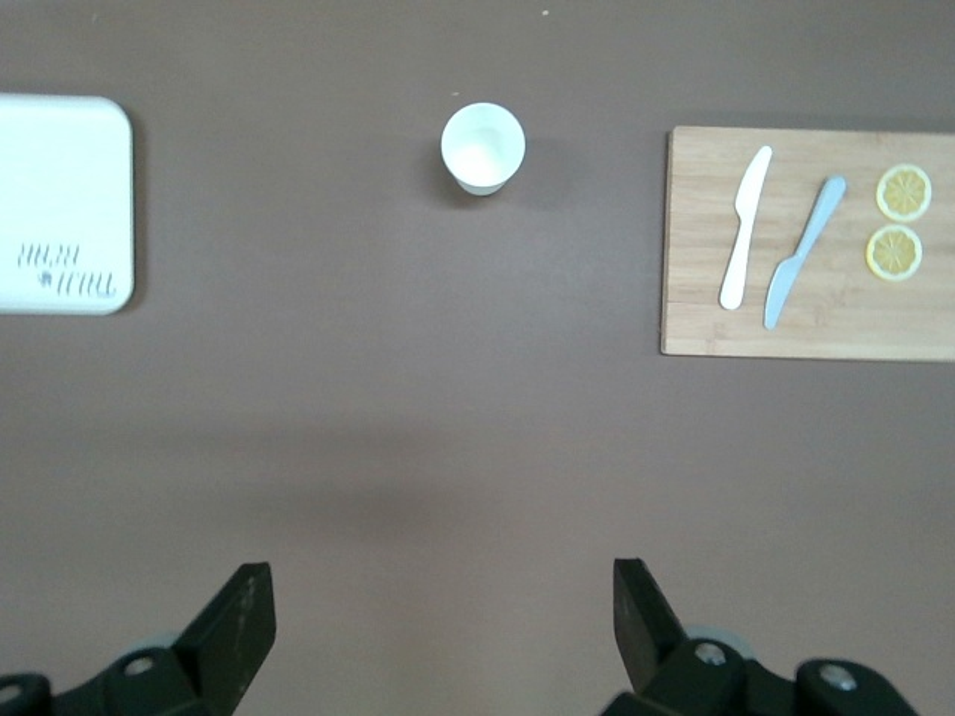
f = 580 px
Taking x to grow rightward, would the offset dx = x_object - x_centre for the white knife at (751,187) be negative or positive? positive
A box must be placed so both the grey knife at (833,190) and the cup are to its right in the image. Which one should it sit just beside, the grey knife at (833,190) or the cup? the cup
If crop_x is updated from the cup's center x to the white knife at (751,187)'s center x, does the crop move toward the right or left? right
The grey knife at (833,190) would fall on which page of a book spread, left or right, if the image is printed mirrored? left
